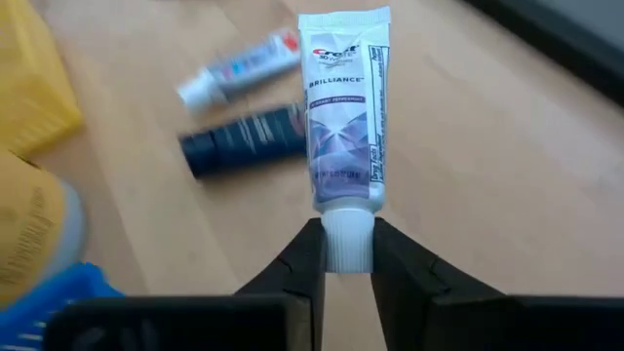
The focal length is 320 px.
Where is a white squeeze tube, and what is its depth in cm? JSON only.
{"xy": [345, 37], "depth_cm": 11.5}
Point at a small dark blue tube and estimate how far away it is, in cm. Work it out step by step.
Pixel: (263, 137)
Endpoints: (240, 119), (249, 165)
Span in pixels = sqrt((249 - 240)^2 + (165 - 119)^2) = 47 px
True span ≈ 2.9 cm
Depth = focal length * true span / span in pixels = 320 * 2.9 / 47 = 19.7 cm
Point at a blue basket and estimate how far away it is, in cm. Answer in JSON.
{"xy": [79, 284], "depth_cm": 12.3}
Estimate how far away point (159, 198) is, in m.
0.201
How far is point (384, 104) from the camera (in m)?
0.107
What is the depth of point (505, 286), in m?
0.156
